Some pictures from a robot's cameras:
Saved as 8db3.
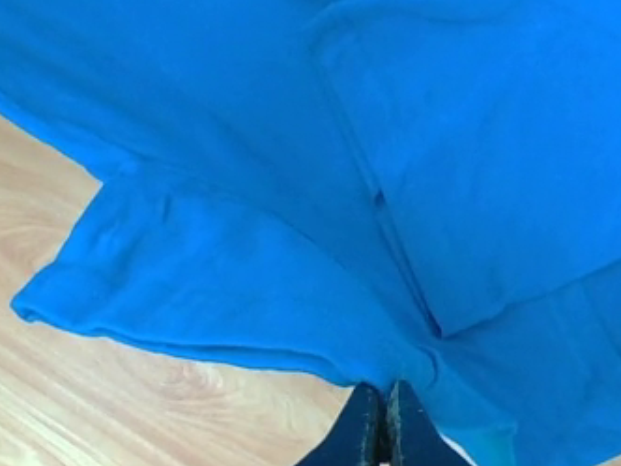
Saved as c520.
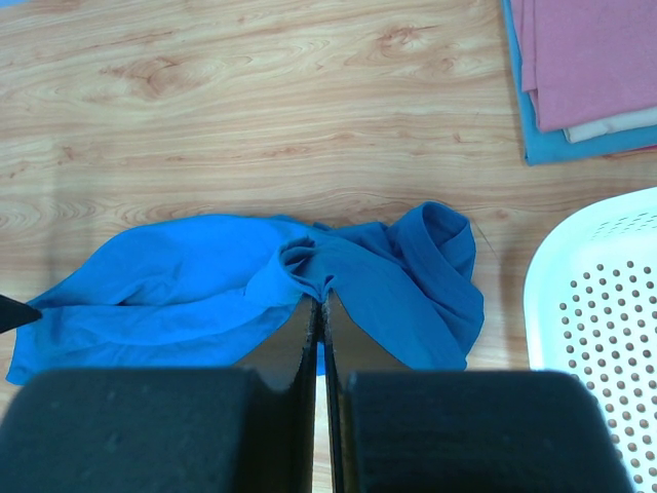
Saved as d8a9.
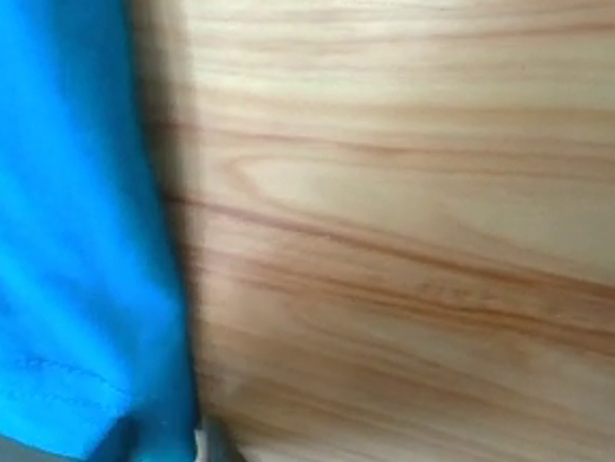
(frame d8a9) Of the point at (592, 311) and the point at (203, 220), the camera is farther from the point at (203, 220).
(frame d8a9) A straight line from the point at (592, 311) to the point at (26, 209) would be 7.8 centimeters long.
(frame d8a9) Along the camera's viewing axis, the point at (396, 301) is 11.0 centimeters out.
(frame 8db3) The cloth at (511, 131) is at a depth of 35.0 centimeters.
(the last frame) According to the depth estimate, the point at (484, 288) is 10.3 centimeters from the camera.
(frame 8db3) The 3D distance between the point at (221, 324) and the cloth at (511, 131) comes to 19.3 centimeters.
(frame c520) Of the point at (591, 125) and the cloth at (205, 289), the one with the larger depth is the cloth at (205, 289).
